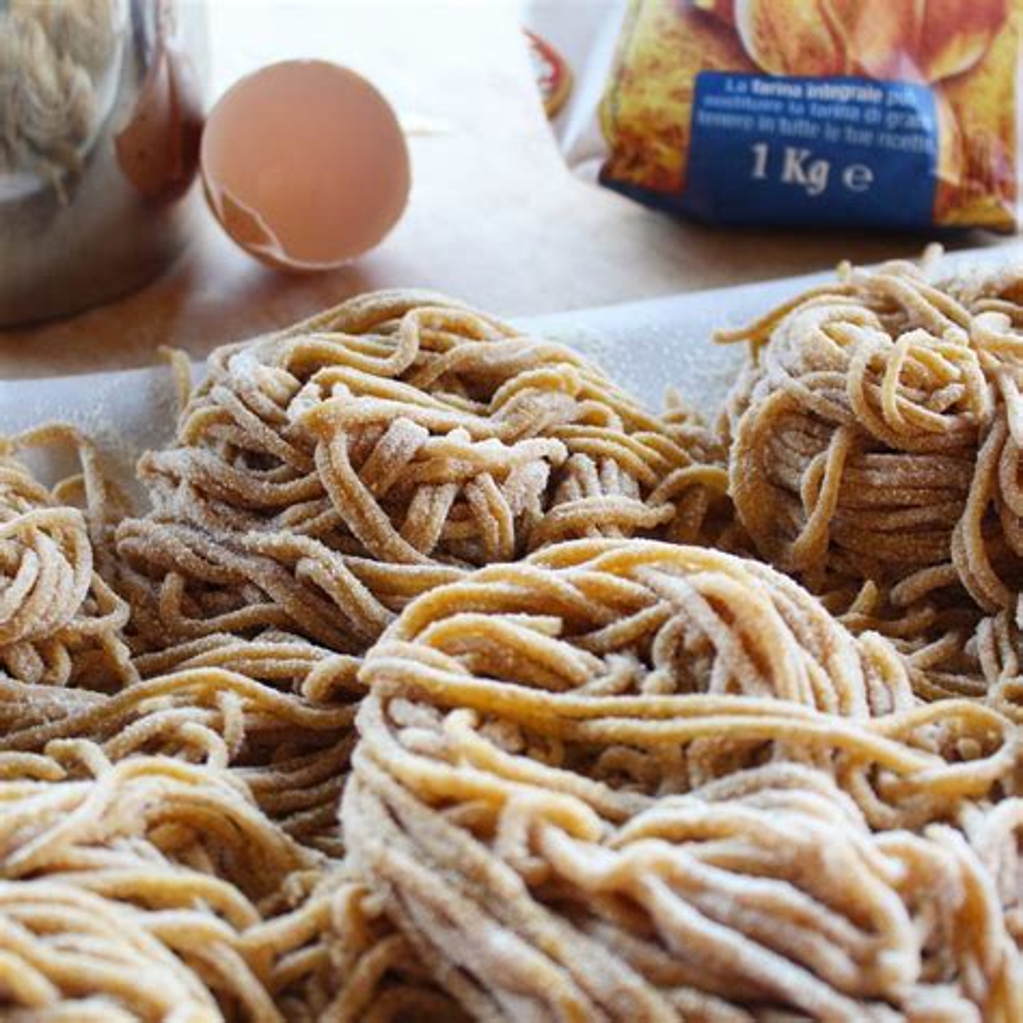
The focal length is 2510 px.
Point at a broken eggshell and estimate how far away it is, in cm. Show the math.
Location: (305, 165)
Endpoints: (236, 85), (374, 244)
Apparent span = √((374 - 236)² + (244 - 85)²) = 211 px
Real span ≈ 4.4 cm
Depth = focal length · real span / apparent span = 2510 · 4.4 / 211 = 52.3 cm
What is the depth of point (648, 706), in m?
0.359
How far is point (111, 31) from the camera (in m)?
0.486
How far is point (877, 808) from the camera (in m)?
0.356
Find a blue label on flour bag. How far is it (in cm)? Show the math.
Location: (812, 152)
Endpoints: (691, 145), (937, 156)
Apparent span = √((937 - 691)² + (156 - 145)²) = 246 px
Real span ≈ 5.3 cm
Depth = focal length · real span / apparent span = 2510 · 5.3 / 246 = 54.1 cm
